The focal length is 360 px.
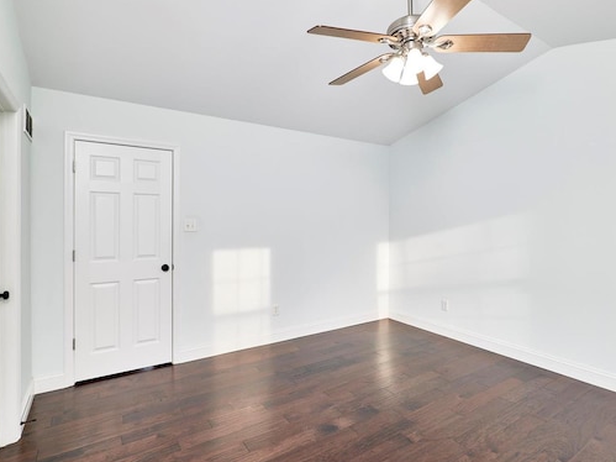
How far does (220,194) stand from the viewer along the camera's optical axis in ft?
12.0

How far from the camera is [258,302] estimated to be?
3.90 meters

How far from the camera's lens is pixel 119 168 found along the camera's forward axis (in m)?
3.25

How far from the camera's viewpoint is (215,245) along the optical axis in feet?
11.9

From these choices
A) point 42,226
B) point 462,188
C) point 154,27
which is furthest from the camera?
point 462,188

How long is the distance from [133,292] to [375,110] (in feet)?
9.77

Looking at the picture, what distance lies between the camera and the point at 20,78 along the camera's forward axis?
2495 millimetres

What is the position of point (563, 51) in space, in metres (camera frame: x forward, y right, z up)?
(2.90, 2.20, 1.55)

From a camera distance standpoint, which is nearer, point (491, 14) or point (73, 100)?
point (491, 14)

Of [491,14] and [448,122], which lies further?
[448,122]

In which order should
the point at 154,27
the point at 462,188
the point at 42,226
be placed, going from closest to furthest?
the point at 154,27 < the point at 42,226 < the point at 462,188

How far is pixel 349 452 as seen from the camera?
2.07 meters

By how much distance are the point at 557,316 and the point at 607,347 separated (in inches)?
16.3

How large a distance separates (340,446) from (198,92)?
2930mm

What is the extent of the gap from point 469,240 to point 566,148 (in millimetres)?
1263

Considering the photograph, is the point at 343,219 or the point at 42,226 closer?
the point at 42,226

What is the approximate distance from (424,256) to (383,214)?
84cm

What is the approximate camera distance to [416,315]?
4.42 meters

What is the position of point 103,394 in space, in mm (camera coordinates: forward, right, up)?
(2931, -1567, -1264)

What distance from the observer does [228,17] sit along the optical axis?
8.06 feet

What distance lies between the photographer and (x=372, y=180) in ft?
15.4

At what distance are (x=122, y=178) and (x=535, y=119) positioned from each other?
147 inches

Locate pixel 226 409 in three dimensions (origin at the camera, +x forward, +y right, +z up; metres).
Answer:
(2.62, -0.57, -1.27)
